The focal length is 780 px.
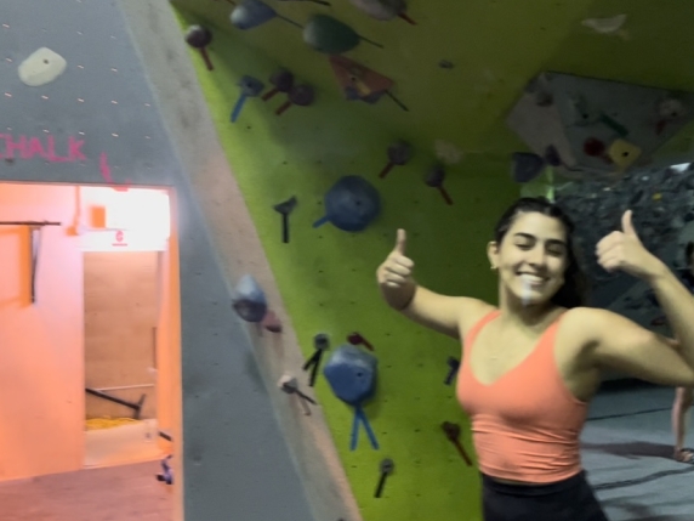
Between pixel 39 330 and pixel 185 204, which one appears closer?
pixel 185 204

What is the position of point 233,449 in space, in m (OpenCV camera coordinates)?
(-0.36, 0.61, 2.55)

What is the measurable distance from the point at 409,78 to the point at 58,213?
303 cm

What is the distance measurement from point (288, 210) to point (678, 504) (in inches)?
84.5

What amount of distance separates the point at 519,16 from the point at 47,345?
11.9 ft

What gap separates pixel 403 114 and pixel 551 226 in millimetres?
1051

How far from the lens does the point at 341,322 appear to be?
8.28ft

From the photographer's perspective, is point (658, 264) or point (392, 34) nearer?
point (658, 264)

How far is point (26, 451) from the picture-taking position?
447 cm

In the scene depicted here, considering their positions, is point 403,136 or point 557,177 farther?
point 557,177

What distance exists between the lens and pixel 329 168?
2519mm

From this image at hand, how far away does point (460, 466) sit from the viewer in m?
2.68

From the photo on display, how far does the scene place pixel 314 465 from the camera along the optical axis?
2.57 m

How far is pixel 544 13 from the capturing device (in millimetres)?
1837

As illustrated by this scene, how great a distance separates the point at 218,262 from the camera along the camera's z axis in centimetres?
256

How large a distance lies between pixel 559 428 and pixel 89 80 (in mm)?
1768

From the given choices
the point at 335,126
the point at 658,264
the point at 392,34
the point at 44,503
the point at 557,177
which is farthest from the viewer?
the point at 44,503

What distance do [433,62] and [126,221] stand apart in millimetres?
2987

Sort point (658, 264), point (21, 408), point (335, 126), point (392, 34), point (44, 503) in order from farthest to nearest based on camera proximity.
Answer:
point (21, 408) → point (44, 503) → point (335, 126) → point (392, 34) → point (658, 264)

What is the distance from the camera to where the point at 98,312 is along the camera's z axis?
5.59 meters

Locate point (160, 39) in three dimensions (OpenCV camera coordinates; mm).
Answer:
(-569, -677, 2430)

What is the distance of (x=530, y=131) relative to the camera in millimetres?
2243

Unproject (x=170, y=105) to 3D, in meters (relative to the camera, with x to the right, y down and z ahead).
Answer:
(-0.55, -0.49, 2.49)
